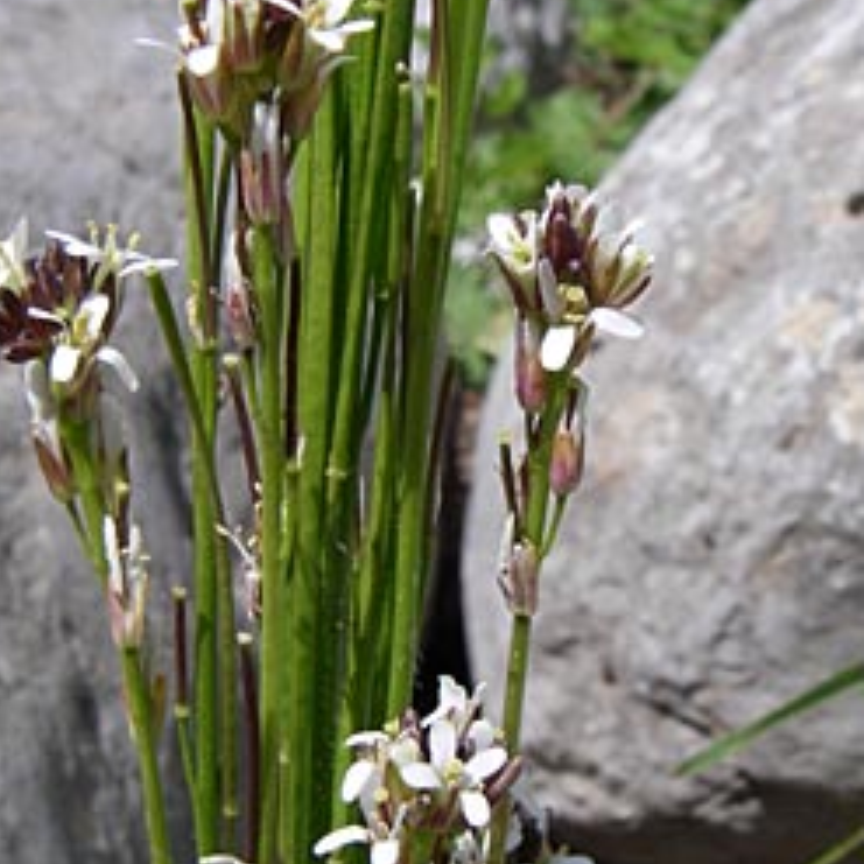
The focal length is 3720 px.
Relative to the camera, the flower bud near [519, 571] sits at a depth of 40 centimeters.
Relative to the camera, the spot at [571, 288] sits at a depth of 39 centimeters.
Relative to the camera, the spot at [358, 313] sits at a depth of 42 centimeters.
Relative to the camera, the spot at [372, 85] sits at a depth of 41 centimeters.
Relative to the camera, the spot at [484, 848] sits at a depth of 40 centimeters.
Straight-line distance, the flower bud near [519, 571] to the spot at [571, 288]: 3 centimeters.
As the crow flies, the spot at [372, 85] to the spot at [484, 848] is 9 centimeters.
